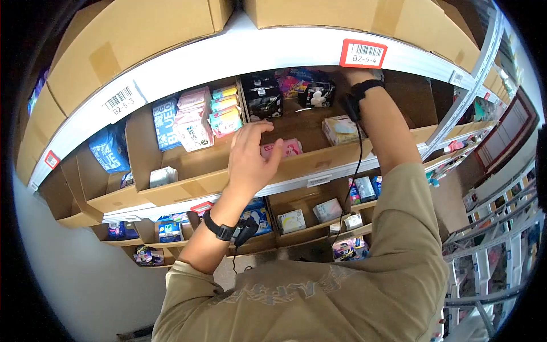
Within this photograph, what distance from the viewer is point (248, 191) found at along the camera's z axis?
1.019ft

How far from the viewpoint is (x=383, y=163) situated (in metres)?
0.285

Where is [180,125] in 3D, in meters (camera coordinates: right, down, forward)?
(-0.284, -0.119, 0.417)

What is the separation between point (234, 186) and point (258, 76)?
1.372 ft

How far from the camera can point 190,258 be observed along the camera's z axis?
0.943ft

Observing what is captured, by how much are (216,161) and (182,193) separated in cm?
14.7

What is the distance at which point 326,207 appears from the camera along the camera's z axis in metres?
0.717

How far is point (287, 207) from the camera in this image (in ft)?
2.587

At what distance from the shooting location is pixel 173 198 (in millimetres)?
377

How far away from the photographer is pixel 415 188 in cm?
21.1

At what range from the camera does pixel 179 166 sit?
465 millimetres

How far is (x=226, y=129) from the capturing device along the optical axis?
0.496 metres

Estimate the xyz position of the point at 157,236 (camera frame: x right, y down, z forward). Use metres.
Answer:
(-0.630, 0.342, 0.664)

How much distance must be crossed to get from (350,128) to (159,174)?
52.5 cm

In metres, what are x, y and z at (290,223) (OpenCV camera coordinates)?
(0.031, 0.216, 0.670)
